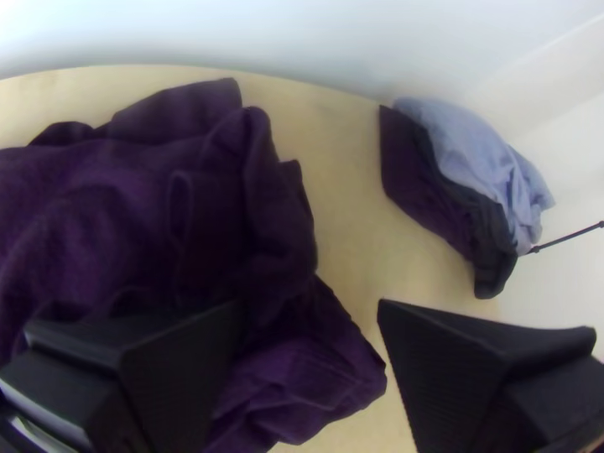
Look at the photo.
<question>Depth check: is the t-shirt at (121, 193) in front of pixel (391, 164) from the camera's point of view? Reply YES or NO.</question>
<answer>YES.</answer>
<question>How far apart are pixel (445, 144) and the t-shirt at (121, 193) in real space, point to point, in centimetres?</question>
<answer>~29.4 centimetres.</answer>
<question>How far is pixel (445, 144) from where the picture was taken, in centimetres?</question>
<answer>~27.3 centimetres.</answer>
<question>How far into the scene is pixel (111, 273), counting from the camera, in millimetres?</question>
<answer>~103 millimetres.</answer>
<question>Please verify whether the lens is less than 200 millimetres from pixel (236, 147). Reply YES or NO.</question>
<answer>YES.</answer>
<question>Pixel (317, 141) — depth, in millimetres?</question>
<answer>~299 millimetres.</answer>
